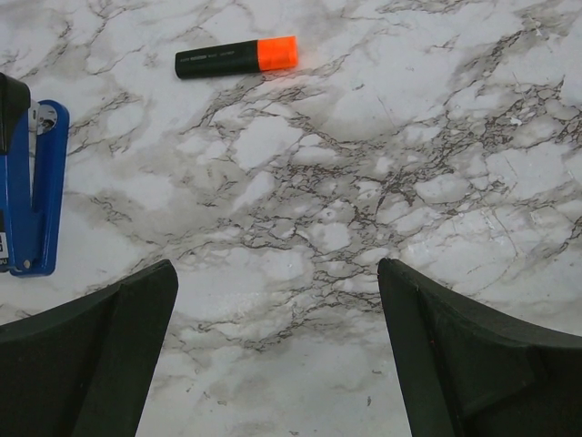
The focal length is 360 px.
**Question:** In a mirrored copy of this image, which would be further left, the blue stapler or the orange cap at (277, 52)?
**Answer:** the orange cap

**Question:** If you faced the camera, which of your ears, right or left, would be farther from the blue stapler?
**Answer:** left

